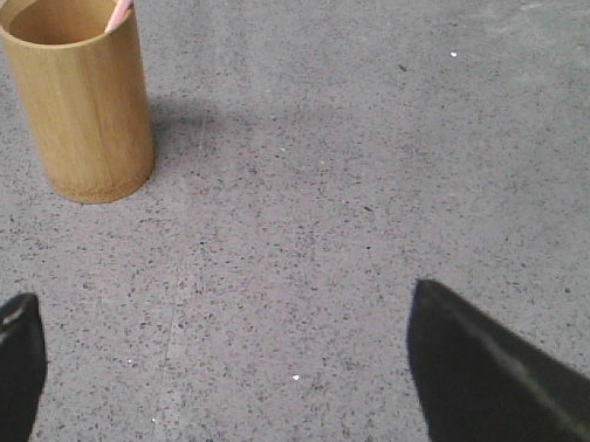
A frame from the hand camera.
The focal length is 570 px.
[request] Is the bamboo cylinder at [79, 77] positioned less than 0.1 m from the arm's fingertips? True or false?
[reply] False.
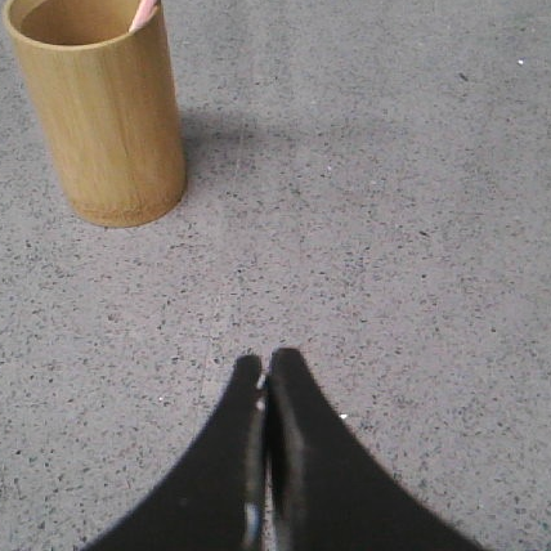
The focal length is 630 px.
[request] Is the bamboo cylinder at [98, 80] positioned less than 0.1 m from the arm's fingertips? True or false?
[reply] False.
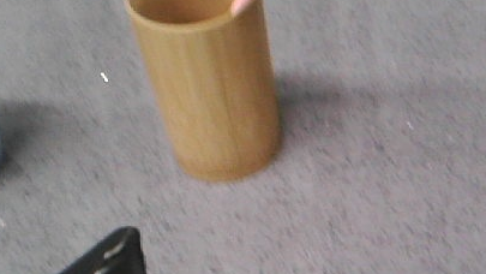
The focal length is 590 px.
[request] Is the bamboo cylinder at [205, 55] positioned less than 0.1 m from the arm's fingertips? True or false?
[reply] False.
